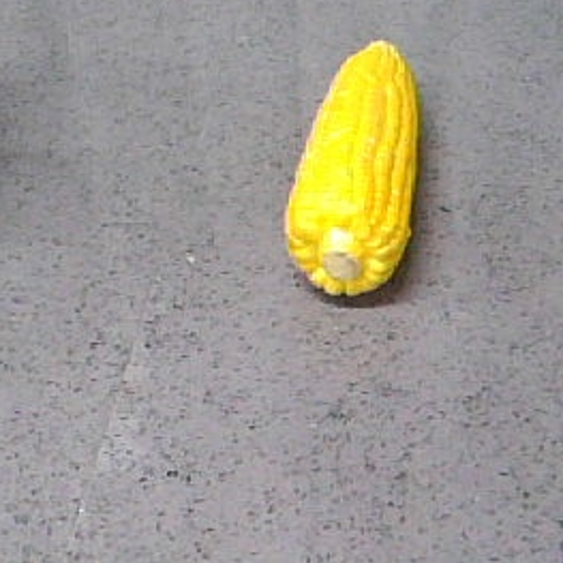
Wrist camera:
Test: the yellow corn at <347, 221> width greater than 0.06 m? No.
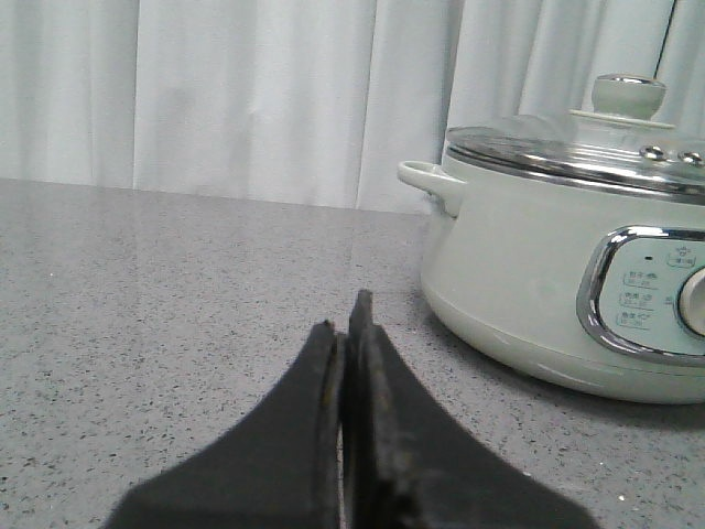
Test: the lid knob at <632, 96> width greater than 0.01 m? Yes.
